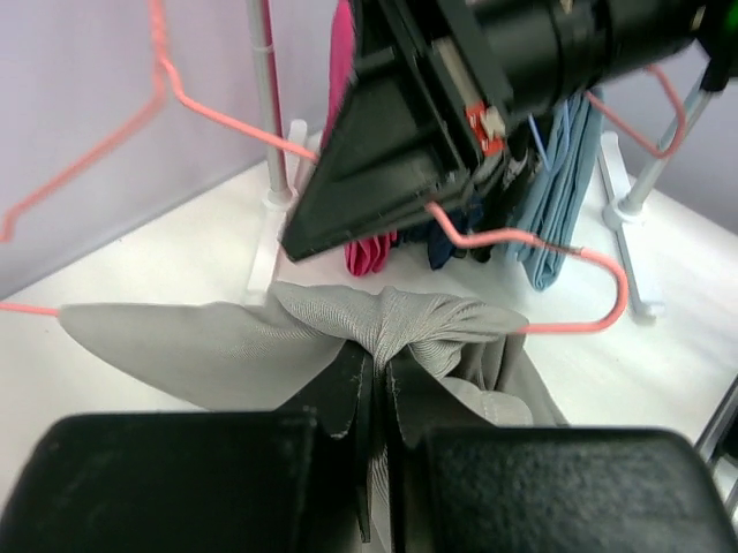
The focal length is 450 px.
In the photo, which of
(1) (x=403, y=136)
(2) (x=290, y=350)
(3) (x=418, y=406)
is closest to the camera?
(3) (x=418, y=406)

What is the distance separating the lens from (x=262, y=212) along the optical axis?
679 millimetres

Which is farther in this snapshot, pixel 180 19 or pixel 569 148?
pixel 180 19

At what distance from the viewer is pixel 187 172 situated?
2.226ft

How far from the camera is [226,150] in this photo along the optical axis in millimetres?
705

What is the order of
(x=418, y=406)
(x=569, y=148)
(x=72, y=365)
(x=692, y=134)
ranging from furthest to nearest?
1. (x=692, y=134)
2. (x=72, y=365)
3. (x=569, y=148)
4. (x=418, y=406)

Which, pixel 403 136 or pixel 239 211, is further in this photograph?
pixel 239 211

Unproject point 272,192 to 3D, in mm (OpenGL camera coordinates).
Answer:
(-148, 122, -651)

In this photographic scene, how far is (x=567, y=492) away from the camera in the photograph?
0.03 meters

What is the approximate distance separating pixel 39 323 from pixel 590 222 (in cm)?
77.9

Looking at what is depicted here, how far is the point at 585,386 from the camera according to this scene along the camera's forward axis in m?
0.54

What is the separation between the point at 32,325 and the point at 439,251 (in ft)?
1.70

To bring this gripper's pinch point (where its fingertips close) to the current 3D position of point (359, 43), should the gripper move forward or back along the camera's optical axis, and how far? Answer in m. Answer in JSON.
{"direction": "forward", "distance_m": 0.032}

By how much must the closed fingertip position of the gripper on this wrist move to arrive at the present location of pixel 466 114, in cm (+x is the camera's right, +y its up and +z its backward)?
(3.3, 7.9, -1.7)

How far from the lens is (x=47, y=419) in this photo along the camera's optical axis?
0.49 meters

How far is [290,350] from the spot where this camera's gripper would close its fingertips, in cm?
3.2

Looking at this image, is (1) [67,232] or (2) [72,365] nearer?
(2) [72,365]

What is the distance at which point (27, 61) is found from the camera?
461 mm

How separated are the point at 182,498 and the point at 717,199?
0.92 metres

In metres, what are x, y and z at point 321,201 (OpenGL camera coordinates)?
(-0.022, 0.031, -0.185)

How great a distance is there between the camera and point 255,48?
1.554ft

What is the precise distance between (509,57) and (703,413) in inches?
21.20

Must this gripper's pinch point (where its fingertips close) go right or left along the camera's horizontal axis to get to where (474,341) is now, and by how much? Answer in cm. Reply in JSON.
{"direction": "right", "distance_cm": 3.2}

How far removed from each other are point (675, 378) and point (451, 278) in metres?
0.30

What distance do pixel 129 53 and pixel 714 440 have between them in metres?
0.81

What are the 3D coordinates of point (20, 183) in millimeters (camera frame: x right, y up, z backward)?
(-418, 110, -524)

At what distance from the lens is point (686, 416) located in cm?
51.8
